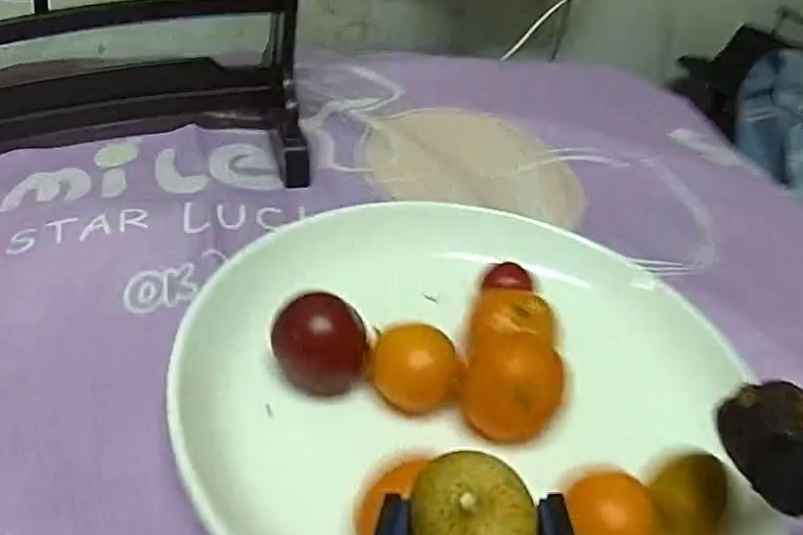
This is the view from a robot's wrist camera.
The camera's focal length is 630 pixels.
<question>Against the small orange located at <512, 387>, is the white plate located at <274, 465> positioned right or left in this shot?</question>
<answer>left</answer>
<question>Is the small orange located at <512, 387> narrow enough for fingers limited to a 20 millimetres opening? True or false?</question>
<answer>false</answer>
